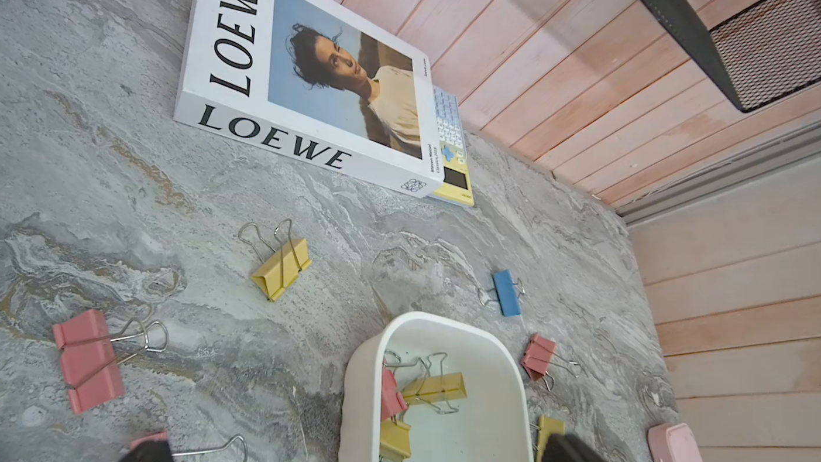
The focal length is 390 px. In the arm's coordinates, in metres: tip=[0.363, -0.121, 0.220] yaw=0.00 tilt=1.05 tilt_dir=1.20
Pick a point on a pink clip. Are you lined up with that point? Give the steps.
Pink clip: at (392, 406)
Where the gripper would land if lowered straight down: (182, 447)
Gap right in the image ~ 0.148 m
Gap up in the image ~ 0.026 m
Image right, in the arm's axes = (cos(yaw), sin(yaw)) = (cos(0.00), sin(0.00)) = (1.000, 0.000)
Image up, in the arm's axes = (-sin(yaw), cos(yaw)) = (0.000, 1.000)
Move = gap right * image right + gap up * image up = 0.148 * (1.000, 0.000) + 0.026 * (0.000, 1.000) = (0.148, 0.026) m
Goal = tip + move = (0.363, -0.121) + (0.148, 0.026) = (0.511, -0.095) m
Length of the move = sqrt(0.148**2 + 0.026**2) = 0.150 m
Lined up (within 0.02 m)? 0.150 >= 0.02, so no
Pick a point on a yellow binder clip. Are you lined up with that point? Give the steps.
Yellow binder clip: at (280, 269)
Where the gripper would land if lowered straight down: (182, 447)
Gap right in the image ~ 0.047 m
Gap up in the image ~ 0.116 m
Image right, in the arm's axes = (cos(yaw), sin(yaw)) = (cos(0.00), sin(0.00)) = (1.000, 0.000)
Image up, in the arm's axes = (-sin(yaw), cos(yaw)) = (0.000, 1.000)
Move = gap right * image right + gap up * image up = 0.047 * (1.000, 0.000) + 0.116 * (0.000, 1.000) = (0.047, 0.116) m
Goal = tip + move = (0.363, -0.121) + (0.047, 0.116) = (0.410, -0.005) m
Length of the move = sqrt(0.047**2 + 0.116**2) = 0.125 m
Lined up (within 0.02 m)? 0.125 >= 0.02, so no
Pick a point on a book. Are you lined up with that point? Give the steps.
Book: at (303, 81)
Where the gripper would land if lowered straight down: (182, 447)
Gap right in the image ~ 0.042 m
Gap up in the image ~ 0.276 m
Image right, in the arm's axes = (cos(yaw), sin(yaw)) = (cos(0.00), sin(0.00)) = (1.000, 0.000)
Image up, in the arm's axes = (-sin(yaw), cos(yaw)) = (0.000, 1.000)
Move = gap right * image right + gap up * image up = 0.042 * (1.000, 0.000) + 0.276 * (0.000, 1.000) = (0.042, 0.276) m
Goal = tip + move = (0.363, -0.121) + (0.042, 0.276) = (0.405, 0.155) m
Length of the move = sqrt(0.042**2 + 0.276**2) = 0.279 m
Lined up (within 0.02 m)? 0.279 >= 0.02, so no
